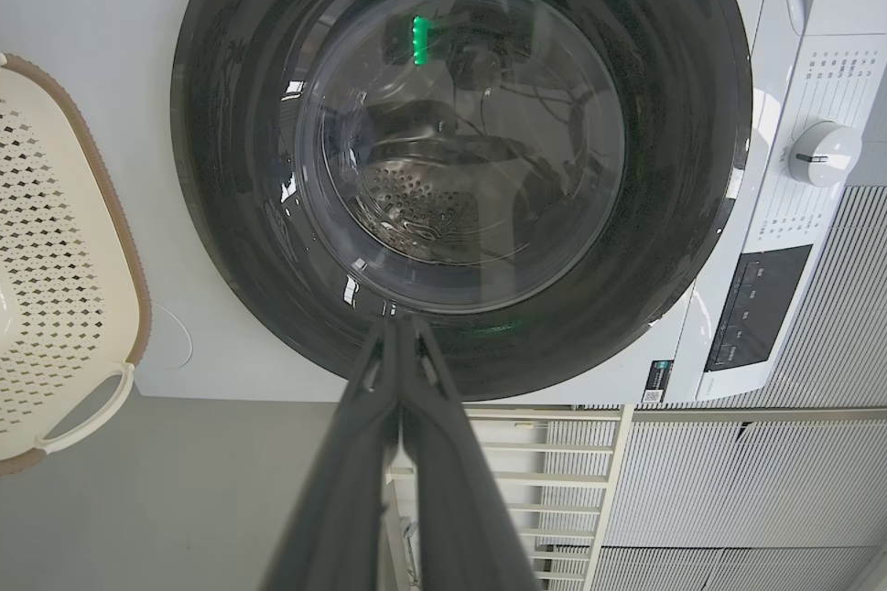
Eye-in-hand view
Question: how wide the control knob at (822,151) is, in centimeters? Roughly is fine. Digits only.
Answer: 5

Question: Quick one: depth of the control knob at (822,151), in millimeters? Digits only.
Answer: 327

